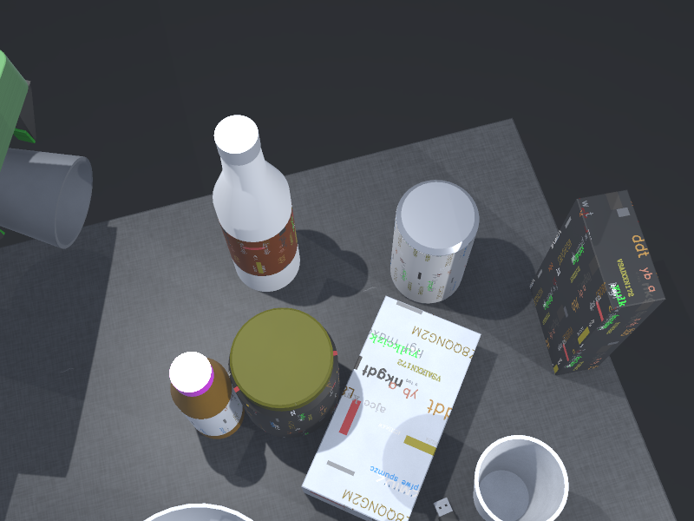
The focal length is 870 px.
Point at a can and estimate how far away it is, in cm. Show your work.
Location: (432, 240)
Edges: (393, 237), (472, 245)
Size in pixels = √((472 − 393)² + (245 − 237)²) = 79 px
Physical size ≈ 6.4 cm
Depth = focal length × physical size ÷ size in pixels = 870 × 6.4 ÷ 79 = 70.5 cm
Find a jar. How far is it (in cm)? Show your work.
Location: (285, 372)
Edges: (237, 396), (335, 347)
Size in pixels = √((335 − 237)² + (396 − 347)²) = 110 px
Physical size ≈ 8.4 cm
Depth = focal length × physical size ÷ size in pixels = 870 × 8.4 ÷ 110 = 66.4 cm
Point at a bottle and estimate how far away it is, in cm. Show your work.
Location: (254, 208)
Edges: (217, 215), (289, 191)
Size in pixels = √((289 − 217)² + (215 − 191)²) = 76 px
Physical size ≈ 5.8 cm
Depth = focal length × physical size ÷ size in pixels = 870 × 5.8 ÷ 76 = 66.4 cm
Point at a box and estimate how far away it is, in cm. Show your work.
Location: (391, 413)
Edges: (350, 513), (431, 314)
Size in pixels = √((431 − 350)² + (513 − 314)²) = 215 px
Physical size ≈ 17.7 cm
Depth = focal length × physical size ÷ size in pixels = 870 × 17.7 ÷ 215 = 71.6 cm
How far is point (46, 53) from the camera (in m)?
1.780
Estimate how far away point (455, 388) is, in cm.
71.8
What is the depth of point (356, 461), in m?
0.697
